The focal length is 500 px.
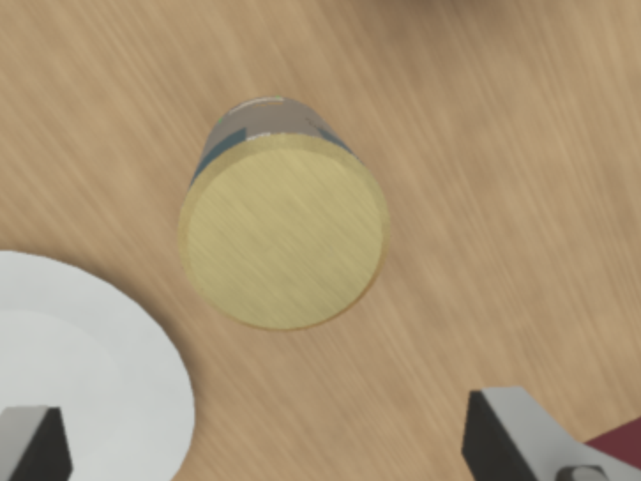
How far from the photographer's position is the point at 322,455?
13.99 inches

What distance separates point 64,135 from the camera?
24.9 centimetres

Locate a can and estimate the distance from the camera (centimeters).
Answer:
[281,220], 16.7 centimeters

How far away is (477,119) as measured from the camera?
10.93 inches

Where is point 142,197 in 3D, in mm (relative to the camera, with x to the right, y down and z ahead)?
(-98, -24, 267)

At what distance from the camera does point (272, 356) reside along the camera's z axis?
0.32 metres

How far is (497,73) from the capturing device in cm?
26.9

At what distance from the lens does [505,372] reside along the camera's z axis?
0.35 m

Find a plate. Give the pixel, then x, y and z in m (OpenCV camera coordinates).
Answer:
(11, 351), at (-0.186, 0.067, 0.288)

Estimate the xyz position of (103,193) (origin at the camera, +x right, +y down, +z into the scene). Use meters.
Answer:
(-0.119, -0.025, 0.264)

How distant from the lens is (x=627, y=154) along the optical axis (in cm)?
29.8

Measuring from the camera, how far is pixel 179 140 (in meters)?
0.26

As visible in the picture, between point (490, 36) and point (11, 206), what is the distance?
0.27m
